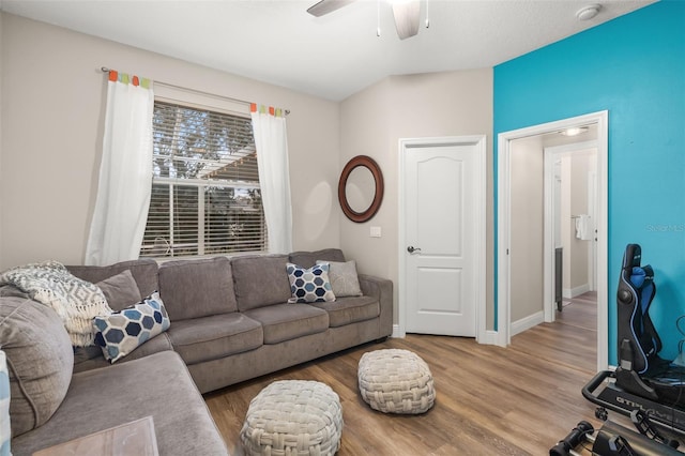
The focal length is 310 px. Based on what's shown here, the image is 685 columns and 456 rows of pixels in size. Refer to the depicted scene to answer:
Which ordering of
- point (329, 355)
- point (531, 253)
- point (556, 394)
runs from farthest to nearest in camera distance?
1. point (531, 253)
2. point (329, 355)
3. point (556, 394)

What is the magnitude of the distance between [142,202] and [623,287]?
370 cm

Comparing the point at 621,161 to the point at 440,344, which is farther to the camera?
the point at 440,344

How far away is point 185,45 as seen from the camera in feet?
8.87

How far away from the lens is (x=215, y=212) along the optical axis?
3211 mm

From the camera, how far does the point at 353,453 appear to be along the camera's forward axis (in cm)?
169

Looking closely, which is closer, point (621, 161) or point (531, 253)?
point (621, 161)

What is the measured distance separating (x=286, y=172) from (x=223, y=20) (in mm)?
1502

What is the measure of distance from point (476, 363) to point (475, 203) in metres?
1.53

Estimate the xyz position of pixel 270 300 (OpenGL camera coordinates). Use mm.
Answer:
(-686, -686, -2955)

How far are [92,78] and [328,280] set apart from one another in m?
2.65

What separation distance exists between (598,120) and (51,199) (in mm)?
4309

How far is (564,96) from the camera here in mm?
2641

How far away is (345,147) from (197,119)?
67.5 inches

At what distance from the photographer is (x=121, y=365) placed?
5.61 ft

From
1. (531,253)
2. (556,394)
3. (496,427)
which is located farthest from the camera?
(531,253)

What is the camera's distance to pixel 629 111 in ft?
7.57

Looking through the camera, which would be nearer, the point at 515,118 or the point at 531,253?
the point at 515,118

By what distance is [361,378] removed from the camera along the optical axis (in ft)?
7.02

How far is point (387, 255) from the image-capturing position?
341cm

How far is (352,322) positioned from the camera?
295 centimetres

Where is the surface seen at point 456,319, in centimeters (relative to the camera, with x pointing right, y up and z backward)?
(122, -98, -333)

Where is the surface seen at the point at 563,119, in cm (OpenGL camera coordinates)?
(188, 92, -264)
